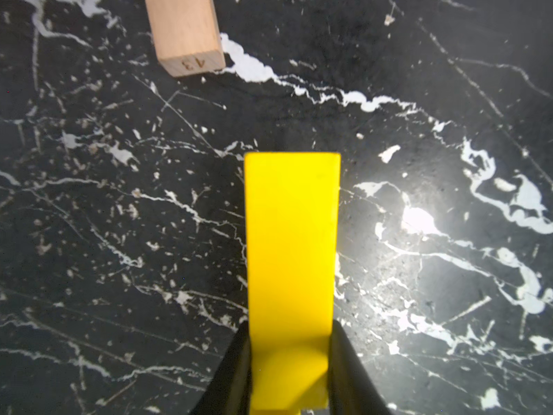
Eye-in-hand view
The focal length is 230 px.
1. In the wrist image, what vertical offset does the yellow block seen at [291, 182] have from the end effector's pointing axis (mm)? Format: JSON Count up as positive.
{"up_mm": 65}
